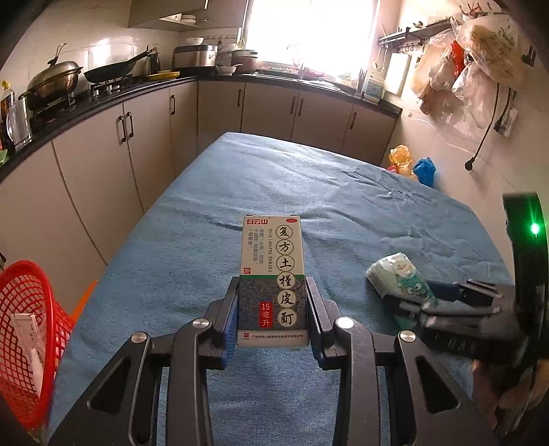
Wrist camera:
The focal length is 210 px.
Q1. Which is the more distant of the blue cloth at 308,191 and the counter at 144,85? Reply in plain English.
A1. My answer is the counter.

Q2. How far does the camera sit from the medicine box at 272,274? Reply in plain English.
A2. It's roughly 110 millimeters from the lens.

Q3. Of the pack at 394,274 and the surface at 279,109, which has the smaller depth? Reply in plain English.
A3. The pack at 394,274, by the look of it.

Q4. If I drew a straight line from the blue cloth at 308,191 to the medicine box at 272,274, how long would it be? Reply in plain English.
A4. I'd say 205 millimeters.

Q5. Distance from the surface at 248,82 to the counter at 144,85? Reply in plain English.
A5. roughly 710 millimeters

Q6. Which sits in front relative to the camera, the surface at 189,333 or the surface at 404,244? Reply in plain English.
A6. The surface at 189,333 is closer to the camera.

